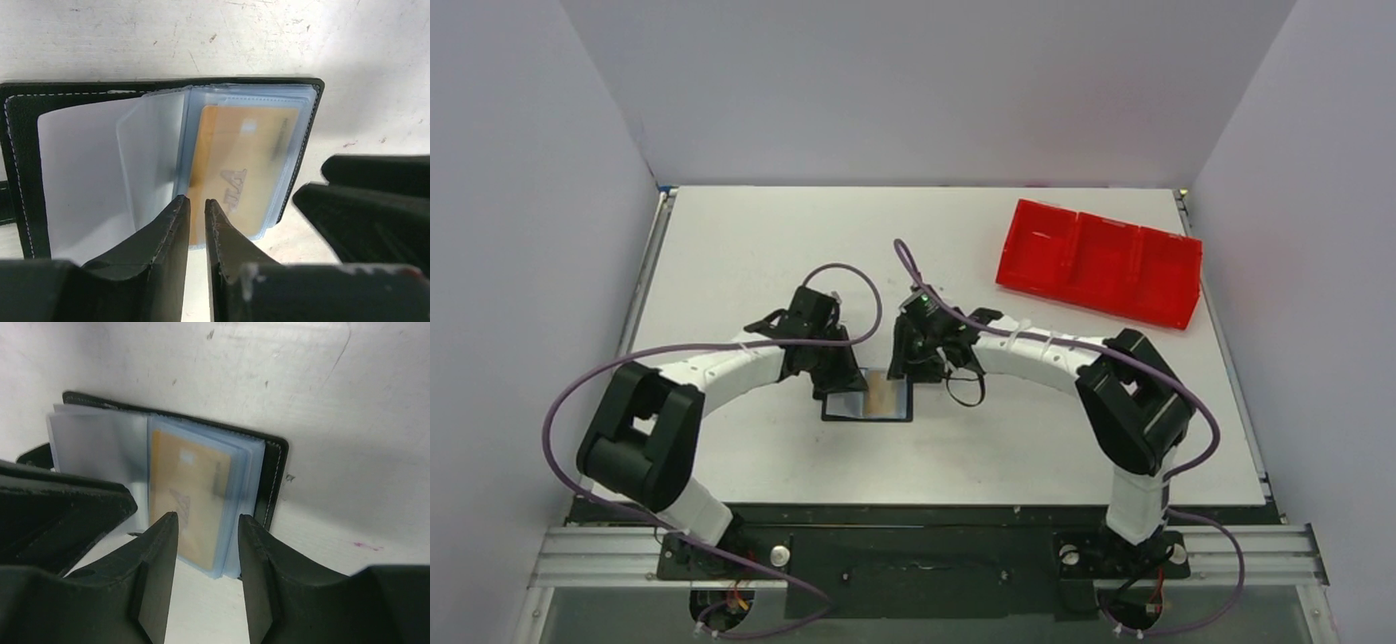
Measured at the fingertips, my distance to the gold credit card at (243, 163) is 3.7 cm.
